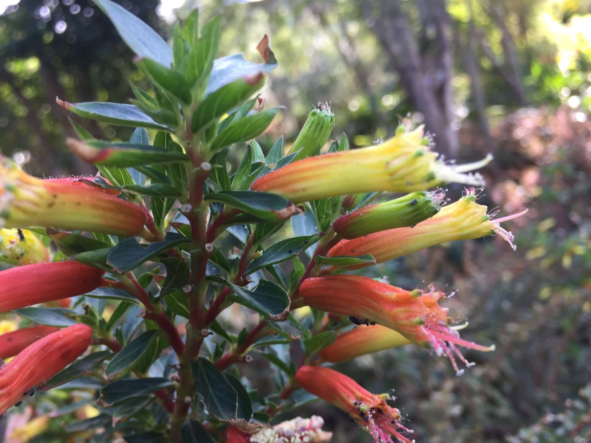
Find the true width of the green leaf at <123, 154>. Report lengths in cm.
0.5 centimetres.

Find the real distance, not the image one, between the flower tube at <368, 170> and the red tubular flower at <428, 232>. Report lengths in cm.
2.1 centimetres.

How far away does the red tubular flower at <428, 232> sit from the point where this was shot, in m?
0.106 metres.

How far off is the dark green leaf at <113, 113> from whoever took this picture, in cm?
8.7 centimetres.

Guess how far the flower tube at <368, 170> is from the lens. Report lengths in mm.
92 millimetres.

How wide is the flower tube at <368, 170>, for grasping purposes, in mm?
6 millimetres.

